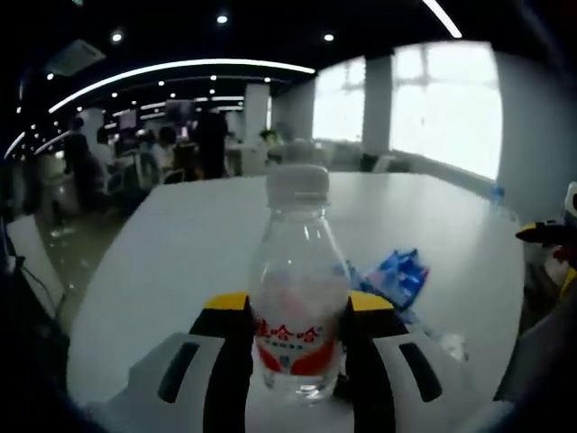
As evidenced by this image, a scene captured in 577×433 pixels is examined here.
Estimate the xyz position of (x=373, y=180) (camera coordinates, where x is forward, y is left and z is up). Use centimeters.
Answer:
(111.5, -48.5, 19.2)

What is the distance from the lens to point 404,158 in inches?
94.55

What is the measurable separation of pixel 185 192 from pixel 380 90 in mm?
3204

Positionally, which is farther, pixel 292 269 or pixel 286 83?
pixel 286 83

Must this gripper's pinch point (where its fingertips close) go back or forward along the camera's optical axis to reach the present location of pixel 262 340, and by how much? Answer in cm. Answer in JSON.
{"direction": "back", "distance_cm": 3.9}

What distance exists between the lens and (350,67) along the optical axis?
2915 millimetres

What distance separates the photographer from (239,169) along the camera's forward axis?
119.14 inches

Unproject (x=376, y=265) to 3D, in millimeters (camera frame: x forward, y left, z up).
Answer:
(356, -165, -110)

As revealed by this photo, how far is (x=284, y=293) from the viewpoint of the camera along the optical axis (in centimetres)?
7.9

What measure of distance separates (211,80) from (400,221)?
5.749 m

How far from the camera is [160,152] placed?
1.934 meters

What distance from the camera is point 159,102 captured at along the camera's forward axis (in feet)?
12.074

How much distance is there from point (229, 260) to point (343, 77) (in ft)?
13.735

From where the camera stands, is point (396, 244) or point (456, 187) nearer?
point (396, 244)

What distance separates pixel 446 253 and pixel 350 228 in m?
0.290

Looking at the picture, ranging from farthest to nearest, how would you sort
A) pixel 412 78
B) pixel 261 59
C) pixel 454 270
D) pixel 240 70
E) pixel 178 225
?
1. pixel 240 70
2. pixel 261 59
3. pixel 412 78
4. pixel 178 225
5. pixel 454 270

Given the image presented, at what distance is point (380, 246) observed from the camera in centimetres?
42.3

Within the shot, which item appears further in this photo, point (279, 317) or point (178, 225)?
point (178, 225)

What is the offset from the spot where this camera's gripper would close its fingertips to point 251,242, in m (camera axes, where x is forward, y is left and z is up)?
(0.292, 0.098, -0.018)

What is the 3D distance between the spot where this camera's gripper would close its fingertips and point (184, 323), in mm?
201

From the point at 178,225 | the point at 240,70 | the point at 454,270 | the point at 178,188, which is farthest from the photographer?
the point at 240,70

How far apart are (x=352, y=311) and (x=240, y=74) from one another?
5572 millimetres

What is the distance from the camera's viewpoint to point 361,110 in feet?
9.889

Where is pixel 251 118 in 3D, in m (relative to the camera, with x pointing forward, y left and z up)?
(5.108, 1.330, 2.760)

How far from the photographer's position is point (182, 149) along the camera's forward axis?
272.2cm

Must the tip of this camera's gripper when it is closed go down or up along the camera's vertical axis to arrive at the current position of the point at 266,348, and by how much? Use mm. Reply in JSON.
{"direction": "down", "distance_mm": 25}
